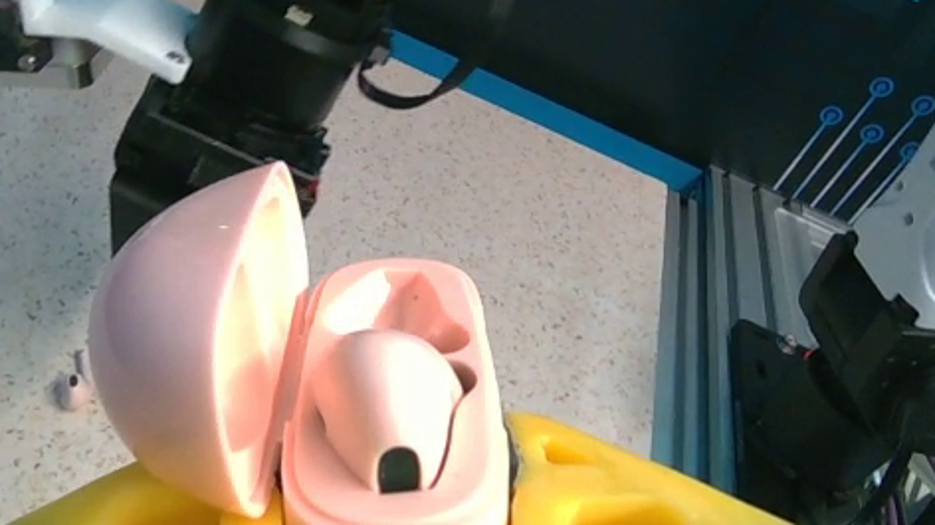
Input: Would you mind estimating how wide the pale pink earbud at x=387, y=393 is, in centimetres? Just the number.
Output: 1.3
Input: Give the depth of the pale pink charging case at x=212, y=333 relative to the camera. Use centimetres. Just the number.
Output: 6.1
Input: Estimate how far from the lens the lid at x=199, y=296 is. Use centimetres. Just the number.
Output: 6.4
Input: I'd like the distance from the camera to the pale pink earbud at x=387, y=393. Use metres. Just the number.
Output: 0.065
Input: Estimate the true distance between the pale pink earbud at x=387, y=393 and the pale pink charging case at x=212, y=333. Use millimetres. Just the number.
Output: 16
